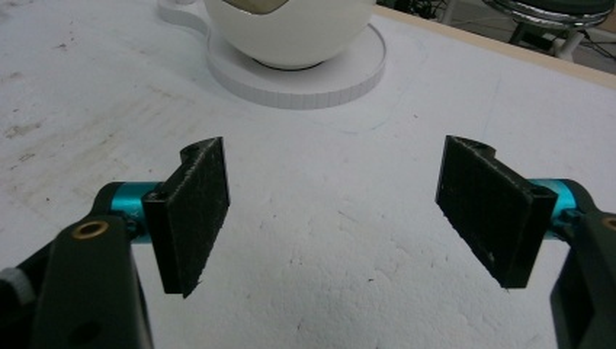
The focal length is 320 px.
**Question:** The point at [199, 223] — depth? Answer in a sentence.
**Answer:** Seen from the camera, the point at [199, 223] lies at a depth of 8.9 centimeters.

**Question:** In three-dimensional space, how far apart are the point at [266, 154] and the point at [475, 226]? Answer in a sentence.
**Answer:** The point at [475, 226] lies at a distance from the point at [266, 154] of about 15.1 centimeters.

**Question:** Taking 38 centimeters as the threshold, is the point at [266, 154] beyond it from the camera?
**Answer:** no

**Question:** how much further is the point at [385, 111] than the point at [189, 278] from the cam
Answer in a sentence.
**Answer:** The camera's distance to the point at [385, 111] is greater than its distance to the point at [189, 278] by 17.4 centimeters.

